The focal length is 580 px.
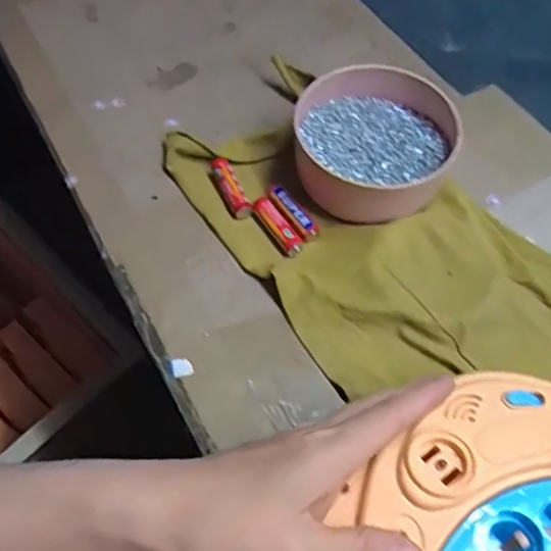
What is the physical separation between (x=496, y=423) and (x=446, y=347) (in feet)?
0.240

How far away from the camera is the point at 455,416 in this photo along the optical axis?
29.4cm

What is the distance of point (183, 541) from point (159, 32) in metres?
0.433

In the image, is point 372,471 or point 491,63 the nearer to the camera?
point 372,471

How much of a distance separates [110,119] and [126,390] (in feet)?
1.010

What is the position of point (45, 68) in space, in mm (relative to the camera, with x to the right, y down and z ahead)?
(-190, -170, 476)

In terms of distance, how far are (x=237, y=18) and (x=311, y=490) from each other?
1.388 ft

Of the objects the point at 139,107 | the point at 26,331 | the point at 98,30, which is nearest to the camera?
the point at 139,107

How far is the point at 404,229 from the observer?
15.35 inches

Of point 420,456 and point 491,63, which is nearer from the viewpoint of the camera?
point 420,456

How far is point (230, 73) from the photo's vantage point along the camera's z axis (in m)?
0.491

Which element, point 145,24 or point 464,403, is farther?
point 145,24

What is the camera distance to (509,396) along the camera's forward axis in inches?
11.63

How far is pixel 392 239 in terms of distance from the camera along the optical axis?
0.384 m

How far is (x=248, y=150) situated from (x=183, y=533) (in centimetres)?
29.1

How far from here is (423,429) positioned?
0.954 feet

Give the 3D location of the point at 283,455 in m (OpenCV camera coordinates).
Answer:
(0.003, 0.079, 0.254)

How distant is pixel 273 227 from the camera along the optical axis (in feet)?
1.300

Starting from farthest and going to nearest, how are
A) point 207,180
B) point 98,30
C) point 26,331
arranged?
point 26,331, point 98,30, point 207,180

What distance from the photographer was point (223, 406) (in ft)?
1.134

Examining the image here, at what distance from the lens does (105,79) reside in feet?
1.581

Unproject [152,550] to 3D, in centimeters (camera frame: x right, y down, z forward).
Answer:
(-5.0, 11.2, 23.6)

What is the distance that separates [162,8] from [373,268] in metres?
0.334
